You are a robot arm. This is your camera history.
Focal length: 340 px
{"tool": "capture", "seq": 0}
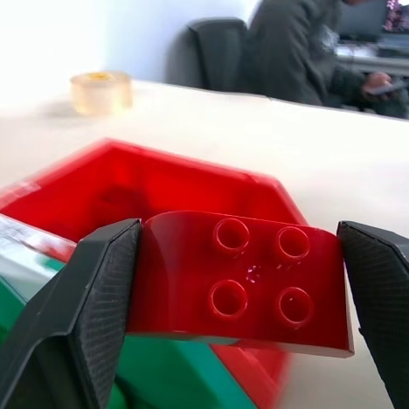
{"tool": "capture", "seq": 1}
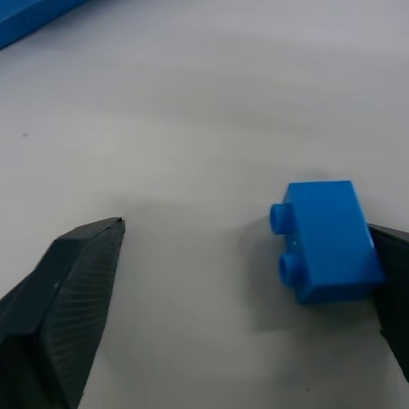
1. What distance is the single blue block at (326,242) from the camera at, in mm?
88 mm
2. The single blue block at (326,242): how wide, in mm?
24 mm
